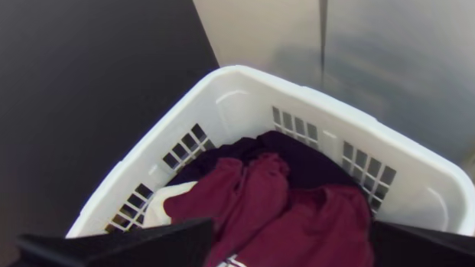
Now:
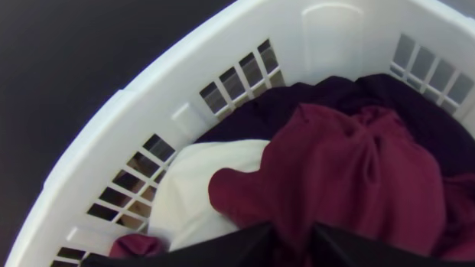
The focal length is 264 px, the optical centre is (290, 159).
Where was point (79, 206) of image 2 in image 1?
[100, 225]
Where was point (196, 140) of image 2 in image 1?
[165, 185]
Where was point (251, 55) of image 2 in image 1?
[187, 134]
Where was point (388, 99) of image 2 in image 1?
[273, 147]
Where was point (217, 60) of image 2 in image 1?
[169, 141]
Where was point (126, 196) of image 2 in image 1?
[127, 221]
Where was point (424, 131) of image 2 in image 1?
[295, 163]
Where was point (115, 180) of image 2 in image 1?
[121, 209]
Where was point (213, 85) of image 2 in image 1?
[169, 154]
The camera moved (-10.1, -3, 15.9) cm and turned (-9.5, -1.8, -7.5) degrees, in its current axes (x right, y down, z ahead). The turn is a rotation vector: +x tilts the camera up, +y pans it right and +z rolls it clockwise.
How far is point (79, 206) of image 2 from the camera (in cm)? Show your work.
In image 1: (100, 225)
Lens distortion: too large to triangulate
Depth ~ 16.6 cm
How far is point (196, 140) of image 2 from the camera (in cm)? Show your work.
In image 1: (165, 185)
Lens distortion: too large to triangulate
Depth ~ 22.9 cm
